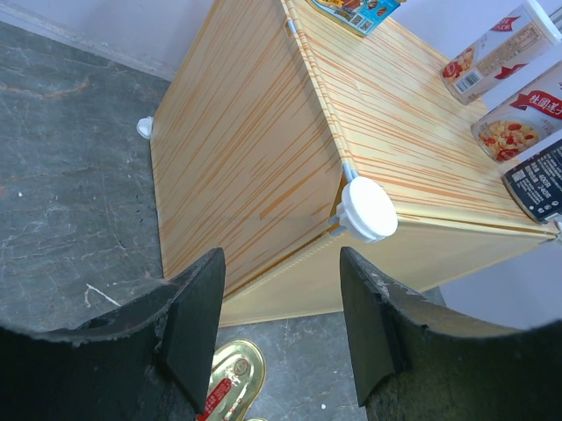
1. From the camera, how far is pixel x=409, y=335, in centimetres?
About 6.7 cm from the camera.
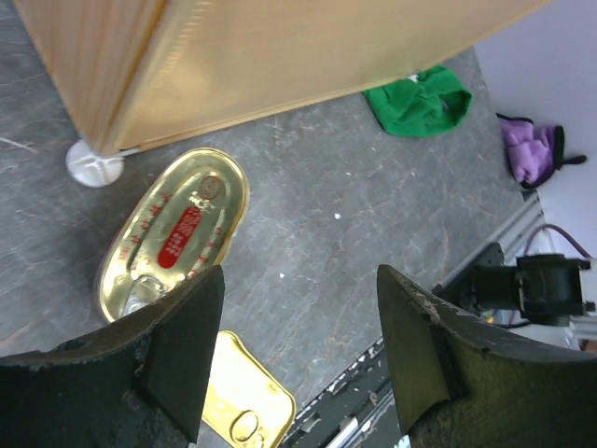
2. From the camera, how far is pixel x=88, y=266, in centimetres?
About 25.8 cm from the camera.
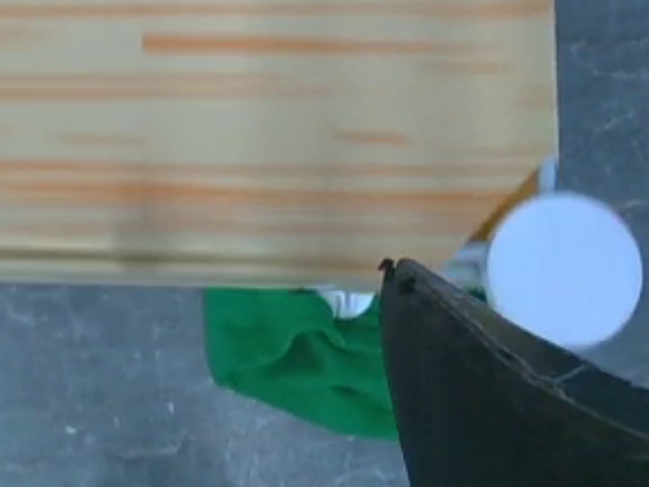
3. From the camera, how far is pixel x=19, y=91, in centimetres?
About 20.7 cm from the camera.
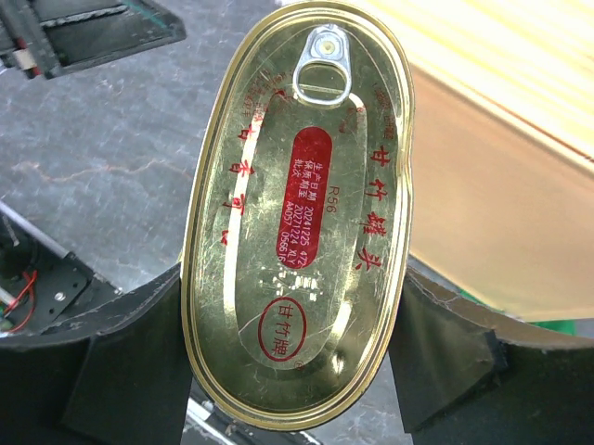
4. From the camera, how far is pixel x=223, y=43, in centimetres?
About 61.0 cm from the camera.
